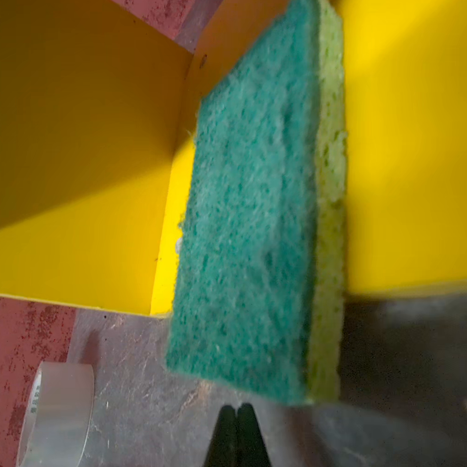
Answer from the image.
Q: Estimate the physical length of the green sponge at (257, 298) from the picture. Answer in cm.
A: 11.2 centimeters.
